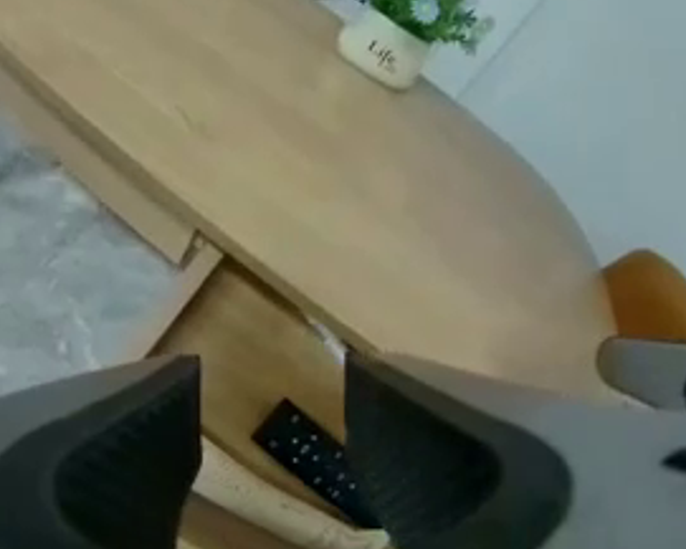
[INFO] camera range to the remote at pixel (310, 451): 31.9cm
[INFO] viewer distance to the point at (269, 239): 25.3cm
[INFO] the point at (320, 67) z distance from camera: 40.9cm
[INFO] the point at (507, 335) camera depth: 35.3cm
